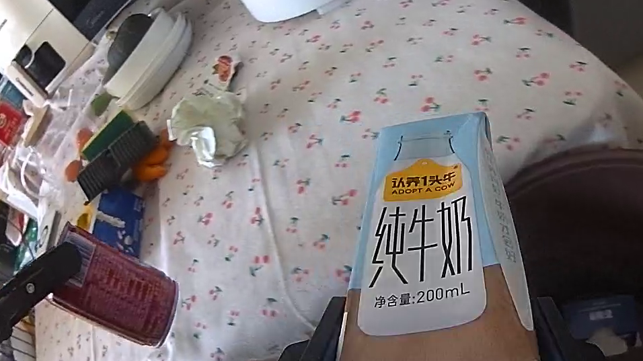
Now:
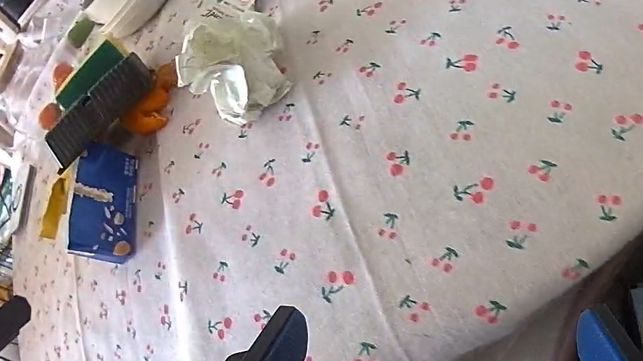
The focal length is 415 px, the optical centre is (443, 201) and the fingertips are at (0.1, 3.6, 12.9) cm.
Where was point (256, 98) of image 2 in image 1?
[222, 150]
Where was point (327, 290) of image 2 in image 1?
[253, 269]
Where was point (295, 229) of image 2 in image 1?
[239, 233]
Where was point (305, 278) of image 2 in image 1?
[242, 263]
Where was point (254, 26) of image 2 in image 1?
[221, 101]
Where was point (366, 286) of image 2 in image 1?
[275, 264]
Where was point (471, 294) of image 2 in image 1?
[333, 262]
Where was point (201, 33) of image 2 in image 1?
[185, 105]
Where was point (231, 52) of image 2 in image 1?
[205, 119]
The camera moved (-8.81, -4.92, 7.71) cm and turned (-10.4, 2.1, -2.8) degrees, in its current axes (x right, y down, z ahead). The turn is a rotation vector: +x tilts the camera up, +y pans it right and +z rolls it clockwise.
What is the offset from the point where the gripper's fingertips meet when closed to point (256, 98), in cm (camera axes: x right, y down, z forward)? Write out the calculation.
In image 1: (222, 150)
Lens distortion: too large to triangulate
Estimated depth: about 21.9 cm
Right of the camera: about -10.9 cm
Down from the camera: about -6.0 cm
From the fingertips = (right, down, depth) - fingertips = (-10.9, -6.0, 21.9) - (0.1, 3.6, 12.9) = (-11.0, -9.6, 9.0) cm
Is that point where the fingertips would close? no
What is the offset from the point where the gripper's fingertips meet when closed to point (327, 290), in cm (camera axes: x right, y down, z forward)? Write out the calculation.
In image 1: (253, 269)
Lens distortion: significant, but it mostly cancels in the depth
Corrected for the turn = (253, 269) rotated by (10.4, -2.1, 2.8) degrees = (235, 184)
Disparity in y = 184 - 290 = -106 px
Pixels from centre = 184 - 201 = -17 px
Depth = (focal length * move down - pixels from centre * move ahead) / disparity = (415 * (-4.92) - (-17) * 7.71) / (-106) = (-2041.8 - (-131.07)) / (-106) = -1910.73 / (-106) = 18.0 cm
Right of the camera: about -5.2 cm
Down from the camera: about 4.0 cm
From the fingertips = (right, down, depth) - fingertips = (-5.2, 4.0, 18.0) - (0.1, 3.6, 12.9) = (-5.3, 0.4, 5.1) cm
Is that point where the fingertips would close? no
